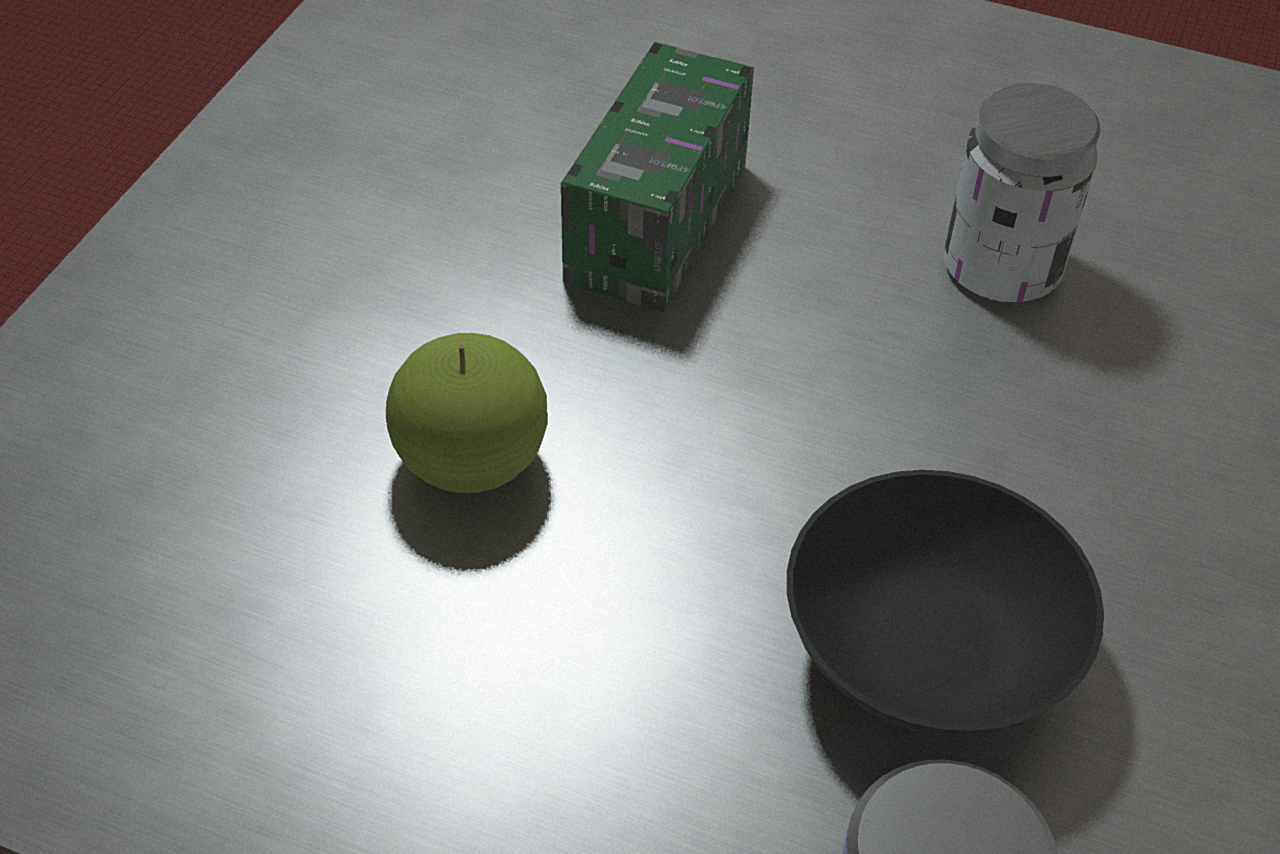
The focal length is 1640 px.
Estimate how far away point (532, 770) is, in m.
0.713
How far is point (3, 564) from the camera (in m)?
0.779
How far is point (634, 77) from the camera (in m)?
0.914
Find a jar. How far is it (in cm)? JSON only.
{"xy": [1021, 192], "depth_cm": 84.2}
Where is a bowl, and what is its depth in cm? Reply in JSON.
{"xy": [944, 602], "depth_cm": 77.0}
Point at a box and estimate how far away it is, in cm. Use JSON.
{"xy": [655, 176], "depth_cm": 85.9}
